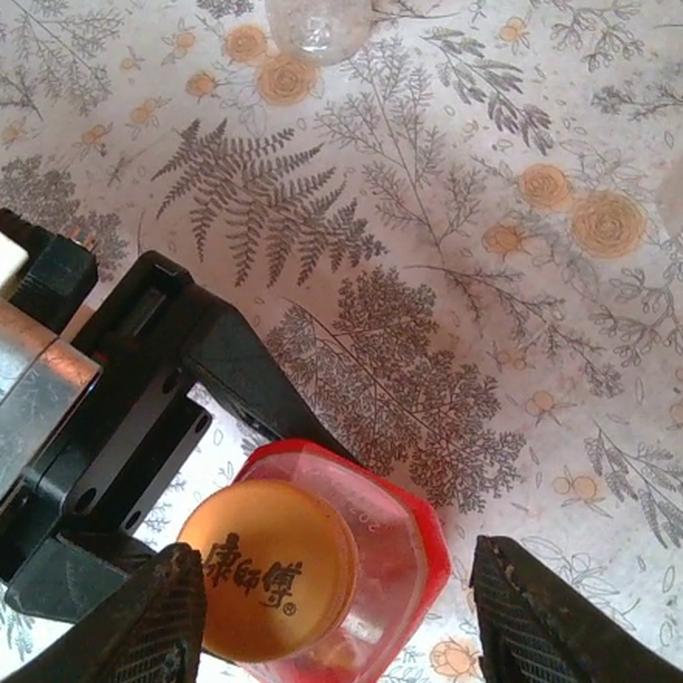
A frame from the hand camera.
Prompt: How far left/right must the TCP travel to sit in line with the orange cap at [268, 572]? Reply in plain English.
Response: Centering the tool tip on the orange cap at [268, 572] calls for a sideways translation of 11 mm left.

